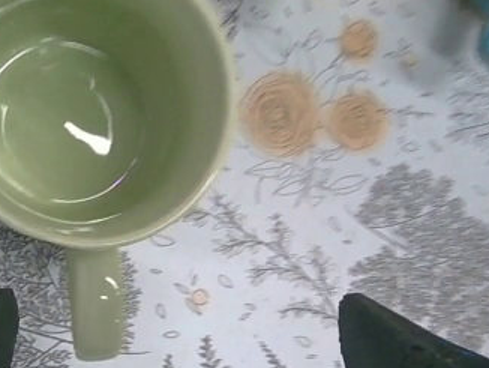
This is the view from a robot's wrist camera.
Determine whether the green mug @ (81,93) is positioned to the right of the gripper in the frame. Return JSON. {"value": false}
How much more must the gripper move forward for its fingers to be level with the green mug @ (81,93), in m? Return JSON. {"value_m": 0.123}
